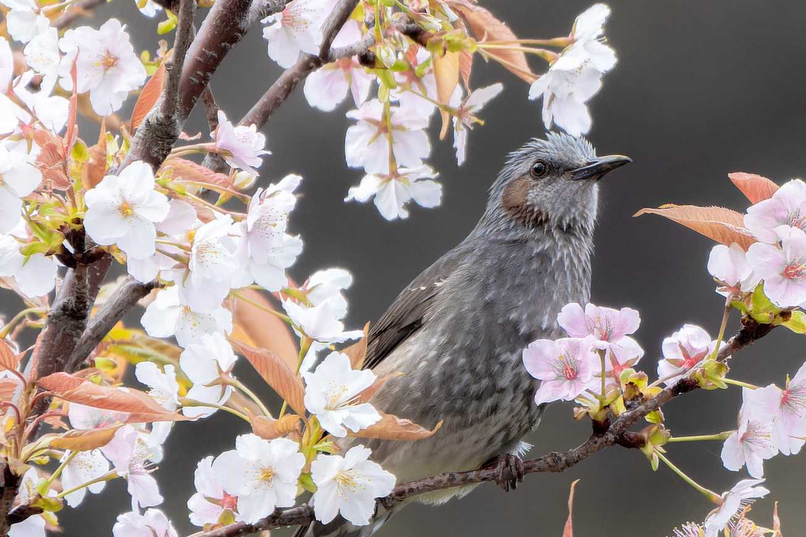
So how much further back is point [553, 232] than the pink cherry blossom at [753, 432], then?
by 13.6 inches
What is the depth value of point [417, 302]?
Depth: 42.1 inches.
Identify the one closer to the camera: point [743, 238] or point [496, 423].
Should be point [743, 238].
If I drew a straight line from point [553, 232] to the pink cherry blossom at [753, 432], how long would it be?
roughly 14.0 inches
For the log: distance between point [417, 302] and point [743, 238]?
About 16.3 inches apart.
